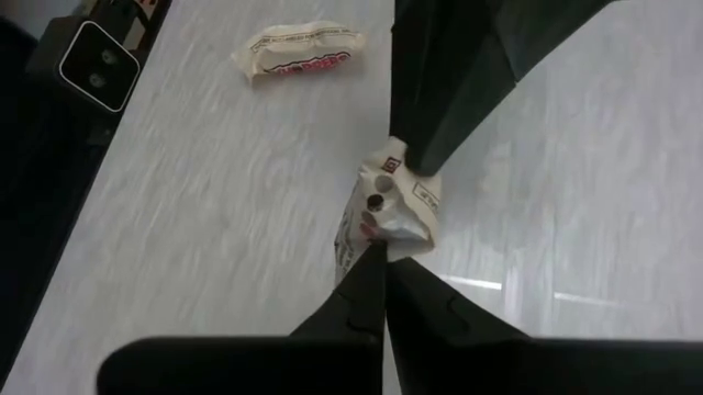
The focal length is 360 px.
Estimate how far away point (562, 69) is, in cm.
20.2
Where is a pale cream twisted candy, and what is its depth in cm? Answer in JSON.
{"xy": [392, 205], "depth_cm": 9.0}
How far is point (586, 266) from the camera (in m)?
0.167
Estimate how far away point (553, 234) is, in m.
0.174
